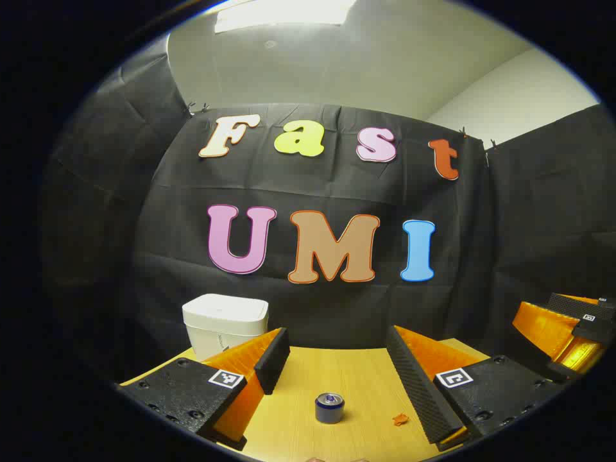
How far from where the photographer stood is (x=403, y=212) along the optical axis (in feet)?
2.409

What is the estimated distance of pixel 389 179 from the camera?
746 mm

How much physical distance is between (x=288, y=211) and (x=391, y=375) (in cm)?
75.6

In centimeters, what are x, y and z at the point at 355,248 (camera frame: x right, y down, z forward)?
(17.3, 7.4, 73.0)

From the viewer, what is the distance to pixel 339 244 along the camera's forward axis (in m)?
0.727

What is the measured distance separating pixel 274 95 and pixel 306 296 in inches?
87.66

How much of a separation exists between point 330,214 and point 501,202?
80.6 cm

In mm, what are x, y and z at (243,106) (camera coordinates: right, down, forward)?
(-404, -794, 911)

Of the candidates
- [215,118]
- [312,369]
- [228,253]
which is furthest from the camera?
[215,118]

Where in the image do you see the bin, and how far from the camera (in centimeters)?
(225, 324), 35.7 centimeters

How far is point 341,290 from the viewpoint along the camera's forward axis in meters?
0.731

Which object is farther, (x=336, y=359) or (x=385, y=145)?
(x=385, y=145)

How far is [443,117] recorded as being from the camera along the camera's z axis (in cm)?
131.5

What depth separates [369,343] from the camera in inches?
27.40

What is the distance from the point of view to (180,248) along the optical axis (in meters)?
0.755

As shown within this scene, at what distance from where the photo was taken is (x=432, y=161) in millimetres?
732

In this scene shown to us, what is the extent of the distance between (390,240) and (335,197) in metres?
0.285
